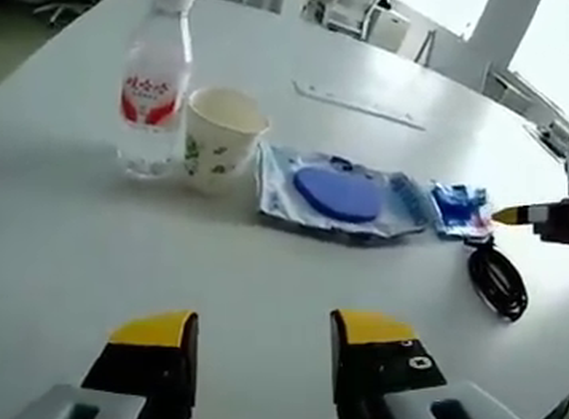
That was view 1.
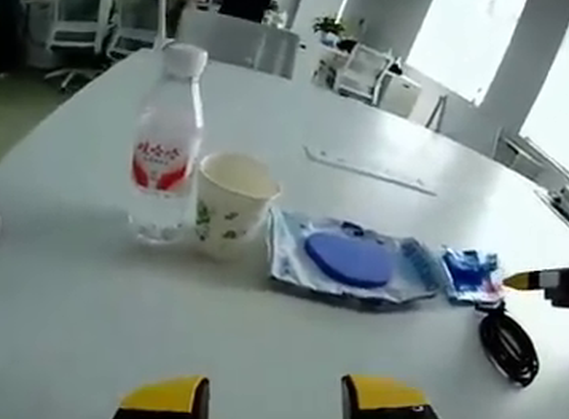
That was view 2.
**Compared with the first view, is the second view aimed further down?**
No.

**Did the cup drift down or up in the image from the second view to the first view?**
Up.

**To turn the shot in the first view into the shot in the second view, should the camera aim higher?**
Yes.

